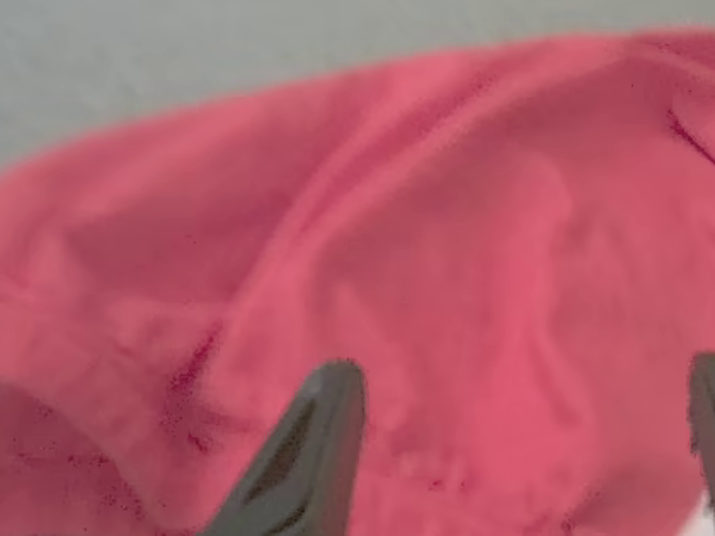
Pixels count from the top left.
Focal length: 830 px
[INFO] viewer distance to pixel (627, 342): 0.20 meters
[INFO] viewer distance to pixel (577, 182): 0.23 meters
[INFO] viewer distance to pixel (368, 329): 0.18 meters
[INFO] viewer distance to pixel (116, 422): 0.16 meters
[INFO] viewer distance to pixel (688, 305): 0.22 meters
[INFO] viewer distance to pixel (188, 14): 0.33 meters
